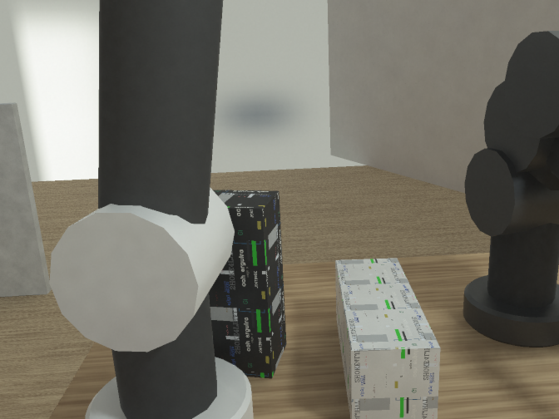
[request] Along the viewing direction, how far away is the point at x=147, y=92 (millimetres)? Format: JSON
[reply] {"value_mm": 330}
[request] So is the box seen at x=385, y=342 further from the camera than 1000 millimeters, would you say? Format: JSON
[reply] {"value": false}
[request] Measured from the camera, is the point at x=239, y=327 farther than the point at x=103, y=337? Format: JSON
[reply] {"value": true}
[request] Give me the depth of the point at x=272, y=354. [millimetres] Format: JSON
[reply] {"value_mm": 510}
